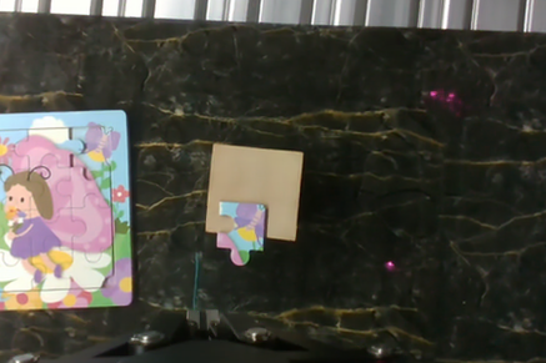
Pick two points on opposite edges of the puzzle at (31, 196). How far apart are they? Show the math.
Physical size ≈ 14.5 cm
Edges: (29, 113), (35, 308)
Size in the image = sqrt((35 - 29)^2 + (308 - 113)^2) = 195 px
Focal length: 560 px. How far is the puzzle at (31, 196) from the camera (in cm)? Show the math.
Depth = focal length * physical size / size in the image = 560 * 14.5 / 195 = 41.6 cm
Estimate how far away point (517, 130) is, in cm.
41.0
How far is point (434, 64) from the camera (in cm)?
41.4
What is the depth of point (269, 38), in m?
0.421
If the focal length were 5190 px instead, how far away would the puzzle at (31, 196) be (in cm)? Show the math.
Depth = focal length * physical size / size in the image = 5190 * 14.5 / 195 = 385.9 cm
